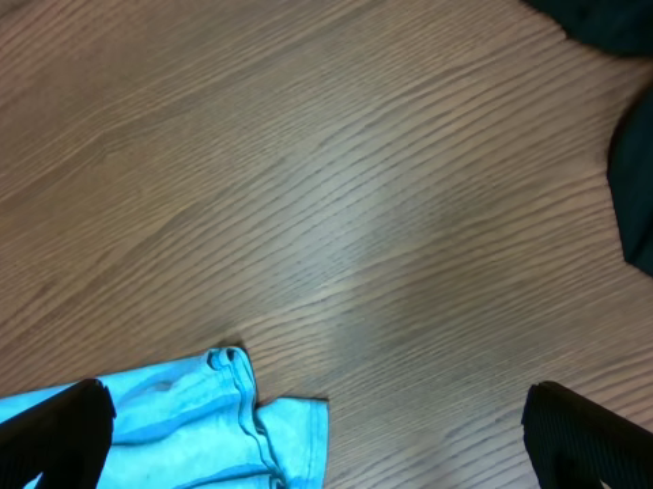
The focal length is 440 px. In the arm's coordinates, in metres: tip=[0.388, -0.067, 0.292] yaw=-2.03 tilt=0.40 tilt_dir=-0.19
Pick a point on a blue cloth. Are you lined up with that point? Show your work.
Blue cloth: at (195, 440)
Where the gripper would land: (356, 266)
Gap right in the image ≈ -0.148 m
Gap up in the image ≈ -0.166 m
Image right, in the arm's axes = (cos(yaw), sin(yaw)) = (cos(-2.03), sin(-2.03)) = (-0.443, -0.896)
Image up, in the arm's axes = (-sin(yaw), cos(yaw)) = (0.896, -0.443)
Move = gap right × image right + gap up × image up = -0.148 × (-0.443, -0.896) + (-0.166) × (0.896, -0.443) = (-0.083, 0.206) m
New position = tip + move = (0.388, -0.067) + (-0.083, 0.206) = (0.305, 0.139) m
Distance to move = √((-0.083)² + 0.206²) = 0.222 m
Lined up (within 0.02 m)? 0.222 ≥ 0.02, so no
